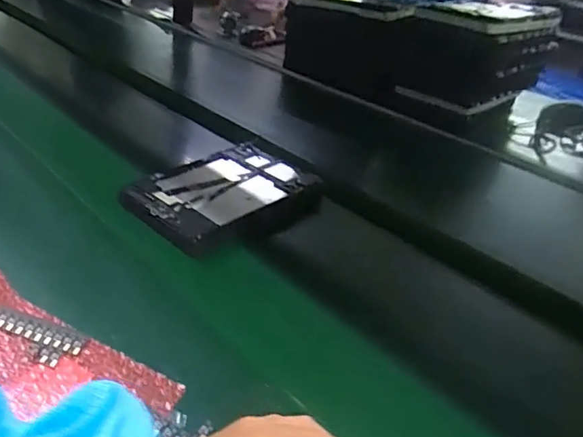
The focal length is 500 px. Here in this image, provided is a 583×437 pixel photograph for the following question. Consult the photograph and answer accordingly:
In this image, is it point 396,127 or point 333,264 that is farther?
point 396,127

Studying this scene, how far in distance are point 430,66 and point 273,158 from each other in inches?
23.77

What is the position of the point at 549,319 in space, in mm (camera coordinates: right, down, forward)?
(265, 109, 581)

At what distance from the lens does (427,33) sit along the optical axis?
1.041 m

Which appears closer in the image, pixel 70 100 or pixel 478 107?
pixel 478 107

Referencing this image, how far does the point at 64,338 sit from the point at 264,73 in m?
0.870

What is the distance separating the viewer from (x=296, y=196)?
64.4 centimetres

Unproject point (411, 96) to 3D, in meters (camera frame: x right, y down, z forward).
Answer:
(0.213, -0.224, 1.003)

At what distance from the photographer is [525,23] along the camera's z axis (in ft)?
3.141

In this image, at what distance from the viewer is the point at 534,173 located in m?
0.912

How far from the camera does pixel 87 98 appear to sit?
1146 mm

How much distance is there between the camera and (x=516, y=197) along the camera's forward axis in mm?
919

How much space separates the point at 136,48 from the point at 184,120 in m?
0.544

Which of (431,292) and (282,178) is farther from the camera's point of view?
(282,178)

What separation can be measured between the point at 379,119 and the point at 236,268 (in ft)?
1.868

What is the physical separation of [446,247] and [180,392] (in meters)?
0.394

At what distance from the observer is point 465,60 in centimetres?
115.4

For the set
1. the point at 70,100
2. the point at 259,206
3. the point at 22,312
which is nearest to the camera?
the point at 22,312

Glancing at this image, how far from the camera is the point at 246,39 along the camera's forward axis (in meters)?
1.364

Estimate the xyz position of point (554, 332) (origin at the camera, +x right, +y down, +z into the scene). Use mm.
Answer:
(265, 119, 571)

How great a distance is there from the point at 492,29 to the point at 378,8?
0.194 meters

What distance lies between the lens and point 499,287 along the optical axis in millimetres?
608

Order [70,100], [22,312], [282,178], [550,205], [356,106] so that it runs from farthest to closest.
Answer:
[70,100] > [356,106] > [550,205] > [282,178] > [22,312]
